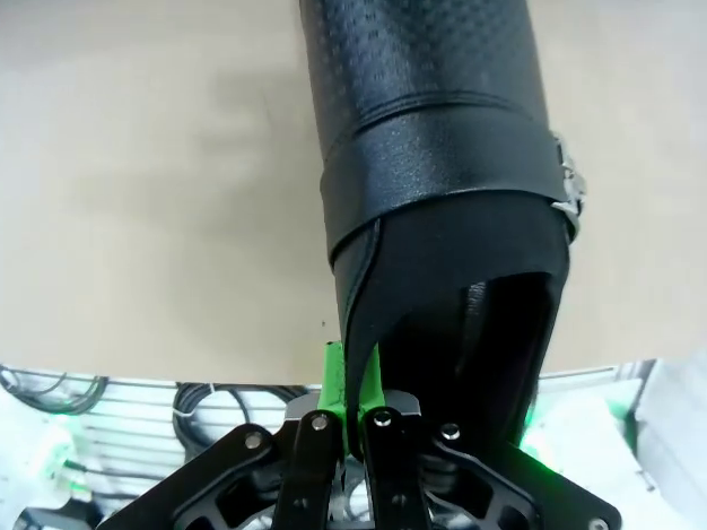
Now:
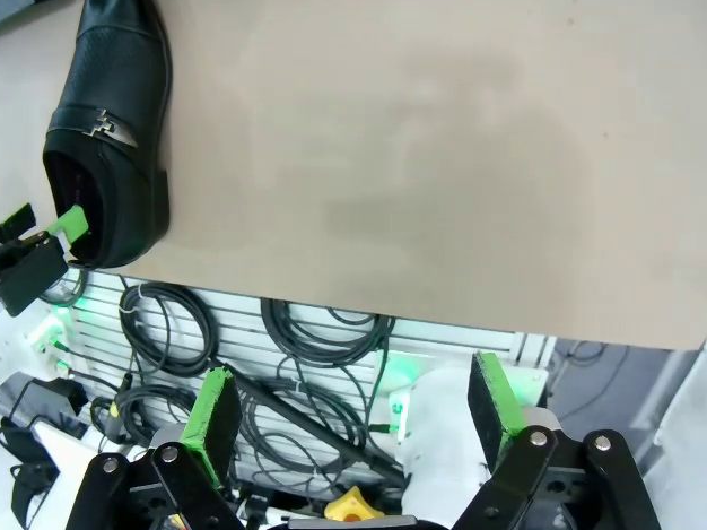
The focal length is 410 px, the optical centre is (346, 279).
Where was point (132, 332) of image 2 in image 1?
[189, 435]
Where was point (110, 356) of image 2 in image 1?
[140, 465]
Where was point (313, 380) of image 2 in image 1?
hidden
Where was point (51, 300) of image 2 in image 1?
[48, 407]
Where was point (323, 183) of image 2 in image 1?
[598, 242]
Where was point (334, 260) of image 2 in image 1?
[588, 322]
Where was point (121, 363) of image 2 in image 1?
[160, 472]
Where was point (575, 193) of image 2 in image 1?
out of view
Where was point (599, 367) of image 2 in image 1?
hidden
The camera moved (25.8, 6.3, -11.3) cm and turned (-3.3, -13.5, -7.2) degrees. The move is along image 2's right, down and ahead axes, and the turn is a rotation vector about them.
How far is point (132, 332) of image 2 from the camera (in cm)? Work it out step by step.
Match in image 1: (189, 435)
Lens distortion: too large to triangulate
Estimated depth ≈ 62.4 cm
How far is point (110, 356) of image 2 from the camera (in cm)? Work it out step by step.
Match in image 1: (140, 465)
Lens distortion: too large to triangulate
Estimated depth ≈ 69.8 cm
